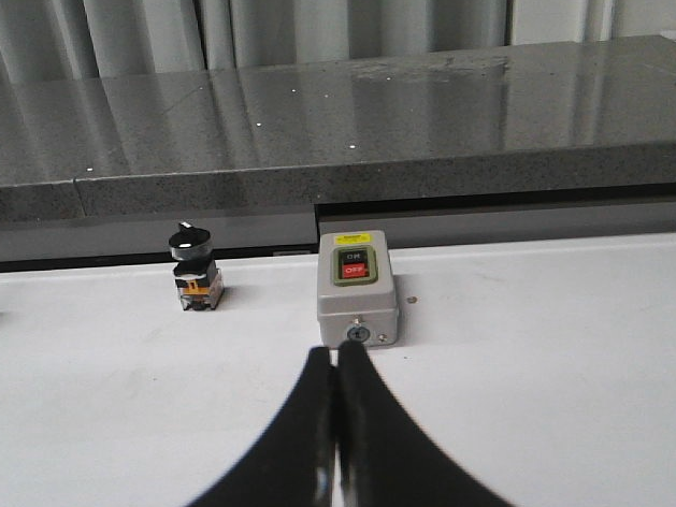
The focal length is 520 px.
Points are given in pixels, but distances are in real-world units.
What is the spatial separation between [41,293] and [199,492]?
0.304 metres

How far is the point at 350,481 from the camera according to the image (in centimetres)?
8.0

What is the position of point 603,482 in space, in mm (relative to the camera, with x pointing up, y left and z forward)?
(-117, -136, 274)

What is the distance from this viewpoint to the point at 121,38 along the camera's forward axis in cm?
91.7

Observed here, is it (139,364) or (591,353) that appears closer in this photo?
(591,353)

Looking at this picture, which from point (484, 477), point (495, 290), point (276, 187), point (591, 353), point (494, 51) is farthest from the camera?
point (494, 51)

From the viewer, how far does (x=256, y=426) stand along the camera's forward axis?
33.2 centimetres

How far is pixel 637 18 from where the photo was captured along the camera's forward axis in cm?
87.7

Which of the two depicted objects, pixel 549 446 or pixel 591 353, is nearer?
pixel 549 446

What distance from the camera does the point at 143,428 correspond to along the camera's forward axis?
34.0 cm

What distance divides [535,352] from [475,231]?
0.161 metres

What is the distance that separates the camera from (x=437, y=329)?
396 mm

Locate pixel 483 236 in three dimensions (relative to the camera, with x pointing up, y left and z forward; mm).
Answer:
(16, -138, 500)

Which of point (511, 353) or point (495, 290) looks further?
point (495, 290)

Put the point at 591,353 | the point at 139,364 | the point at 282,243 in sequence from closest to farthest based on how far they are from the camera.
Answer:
the point at 591,353, the point at 139,364, the point at 282,243

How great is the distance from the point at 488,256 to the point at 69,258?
0.408m

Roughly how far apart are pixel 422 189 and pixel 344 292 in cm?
15.1

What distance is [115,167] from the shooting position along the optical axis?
0.502m

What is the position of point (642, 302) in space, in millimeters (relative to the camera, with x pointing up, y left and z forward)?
(-37, -230, 402)

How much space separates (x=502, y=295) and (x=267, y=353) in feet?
0.631

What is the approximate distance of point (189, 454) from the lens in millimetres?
318

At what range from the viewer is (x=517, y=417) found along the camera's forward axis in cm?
31.6

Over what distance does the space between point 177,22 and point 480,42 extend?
0.520m
